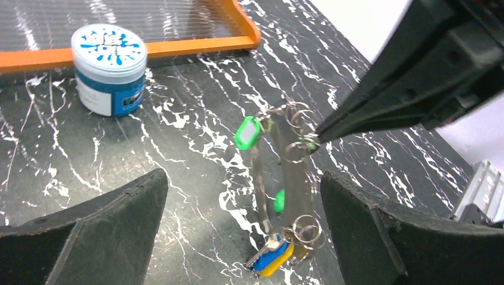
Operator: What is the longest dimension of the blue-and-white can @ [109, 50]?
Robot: Probably 9.0 cm.
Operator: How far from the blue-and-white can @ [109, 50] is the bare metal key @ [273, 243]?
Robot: 23.1 cm or so.
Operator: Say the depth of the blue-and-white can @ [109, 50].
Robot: Close to 23.7 cm.
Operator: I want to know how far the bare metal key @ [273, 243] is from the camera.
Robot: The depth is 22.5 cm.
